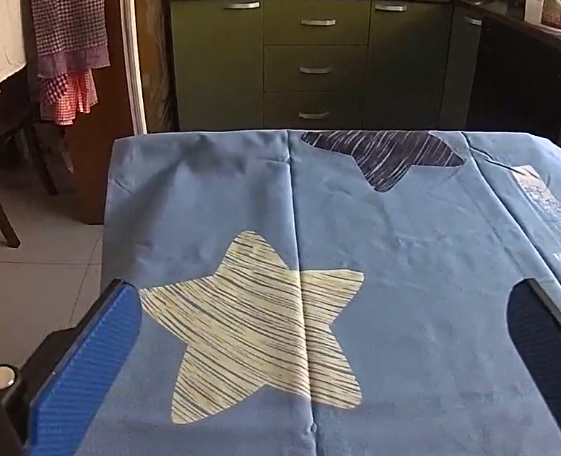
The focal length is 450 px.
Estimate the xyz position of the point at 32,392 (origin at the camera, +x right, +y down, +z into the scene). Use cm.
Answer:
(-4.8, 3.3, 7.2)

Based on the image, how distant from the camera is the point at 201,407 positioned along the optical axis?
0.311 metres

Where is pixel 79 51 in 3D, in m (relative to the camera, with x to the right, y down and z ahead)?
(-0.619, -0.503, 1.166)

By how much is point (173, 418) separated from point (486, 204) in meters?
0.428

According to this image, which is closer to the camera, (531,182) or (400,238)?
(400,238)

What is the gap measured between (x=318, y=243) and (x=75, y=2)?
111.1 centimetres

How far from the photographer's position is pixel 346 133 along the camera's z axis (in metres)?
0.619

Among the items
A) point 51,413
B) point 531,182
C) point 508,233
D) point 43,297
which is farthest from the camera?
point 43,297

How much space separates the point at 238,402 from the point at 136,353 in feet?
0.316

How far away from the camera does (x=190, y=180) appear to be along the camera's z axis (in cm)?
56.1

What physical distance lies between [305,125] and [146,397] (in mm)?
1846

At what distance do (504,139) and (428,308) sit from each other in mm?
367

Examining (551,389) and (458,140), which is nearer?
(551,389)

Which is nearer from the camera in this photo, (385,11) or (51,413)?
(51,413)

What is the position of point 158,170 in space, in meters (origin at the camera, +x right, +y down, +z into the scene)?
(-0.166, -0.074, 0.583)

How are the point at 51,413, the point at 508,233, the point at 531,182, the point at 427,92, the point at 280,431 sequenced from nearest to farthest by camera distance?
the point at 51,413
the point at 280,431
the point at 508,233
the point at 531,182
the point at 427,92

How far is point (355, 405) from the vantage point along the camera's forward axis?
31.2cm

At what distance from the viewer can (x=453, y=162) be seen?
22.68 inches

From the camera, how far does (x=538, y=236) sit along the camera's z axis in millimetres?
454

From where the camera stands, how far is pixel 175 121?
1.982 m

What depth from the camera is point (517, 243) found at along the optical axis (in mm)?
445

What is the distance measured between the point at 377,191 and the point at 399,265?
0.133m

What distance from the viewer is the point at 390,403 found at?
0.310m
